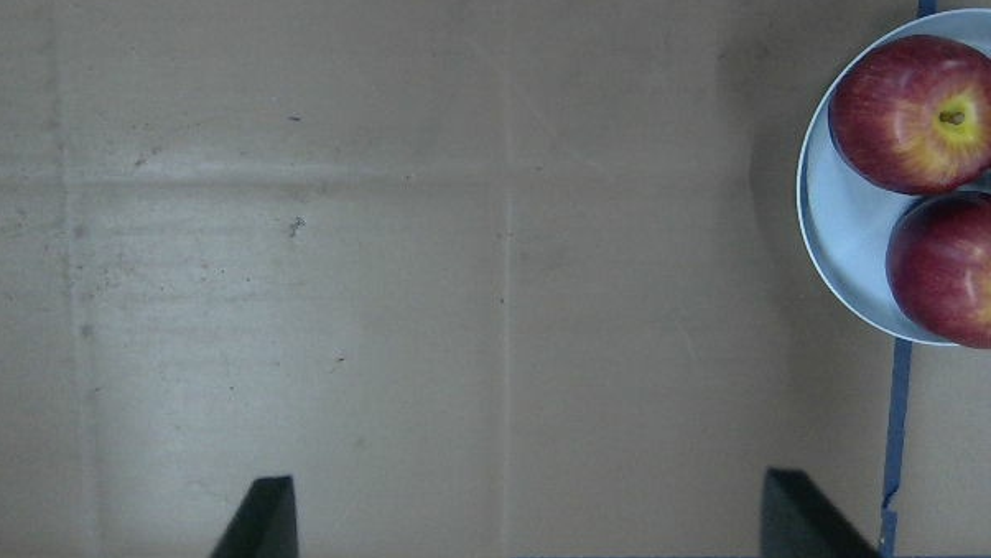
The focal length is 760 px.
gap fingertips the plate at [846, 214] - 34 centimetres.
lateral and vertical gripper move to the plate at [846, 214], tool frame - 20 centimetres to the right, then 3 centimetres up.
